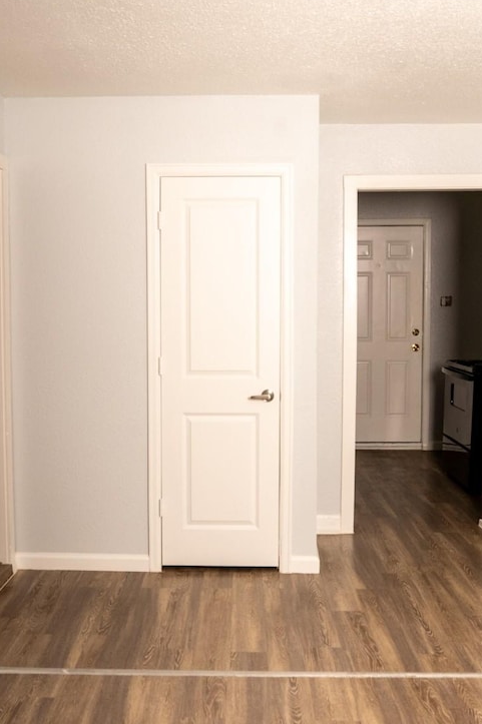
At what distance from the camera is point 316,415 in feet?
12.2

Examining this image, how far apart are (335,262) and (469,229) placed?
2715 mm

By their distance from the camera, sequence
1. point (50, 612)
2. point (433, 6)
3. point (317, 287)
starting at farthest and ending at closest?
point (317, 287)
point (50, 612)
point (433, 6)

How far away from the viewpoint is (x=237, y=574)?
143 inches

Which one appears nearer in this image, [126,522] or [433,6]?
[433,6]

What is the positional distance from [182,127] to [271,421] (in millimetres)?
1597

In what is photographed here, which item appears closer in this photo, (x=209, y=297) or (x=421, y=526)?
(x=209, y=297)

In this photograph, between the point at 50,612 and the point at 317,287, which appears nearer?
the point at 50,612

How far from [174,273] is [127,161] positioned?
24.8 inches

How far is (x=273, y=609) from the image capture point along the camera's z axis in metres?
3.23

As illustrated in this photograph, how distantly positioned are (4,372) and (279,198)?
5.52 feet

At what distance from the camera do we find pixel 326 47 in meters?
2.79

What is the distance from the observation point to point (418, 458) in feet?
20.4

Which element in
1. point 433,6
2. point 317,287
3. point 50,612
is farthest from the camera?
point 317,287

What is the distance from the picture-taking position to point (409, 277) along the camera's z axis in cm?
641

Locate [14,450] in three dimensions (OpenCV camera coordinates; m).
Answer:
(-1.21, 0.47, 3.64)

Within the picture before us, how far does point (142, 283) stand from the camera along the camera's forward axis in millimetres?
3556

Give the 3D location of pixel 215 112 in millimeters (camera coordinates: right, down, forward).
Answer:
(-129, -1285, 3473)

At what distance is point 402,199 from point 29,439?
422 centimetres

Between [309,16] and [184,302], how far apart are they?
1551mm

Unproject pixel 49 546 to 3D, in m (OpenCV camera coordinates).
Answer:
(-1.03, 0.99, 3.68)

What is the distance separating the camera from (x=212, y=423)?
363 cm

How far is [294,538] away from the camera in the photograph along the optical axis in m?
3.66
